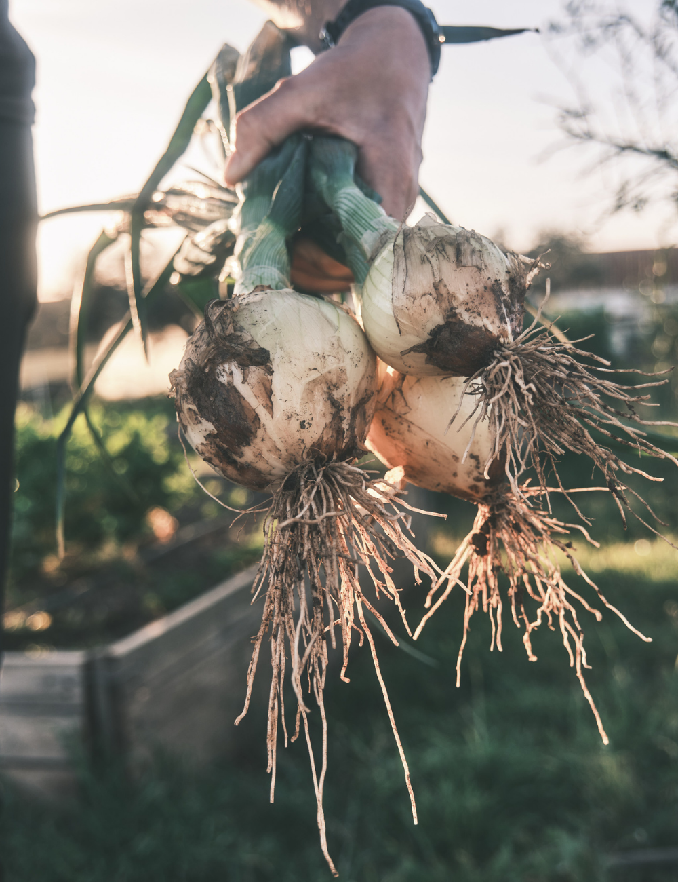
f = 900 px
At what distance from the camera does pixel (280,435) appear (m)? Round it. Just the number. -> 0.37
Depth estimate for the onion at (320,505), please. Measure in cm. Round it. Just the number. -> 40
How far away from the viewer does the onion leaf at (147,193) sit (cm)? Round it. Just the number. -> 53
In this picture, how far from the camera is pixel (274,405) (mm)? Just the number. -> 362
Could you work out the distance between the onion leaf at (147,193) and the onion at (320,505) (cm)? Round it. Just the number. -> 24
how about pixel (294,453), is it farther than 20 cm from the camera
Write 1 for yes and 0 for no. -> 1
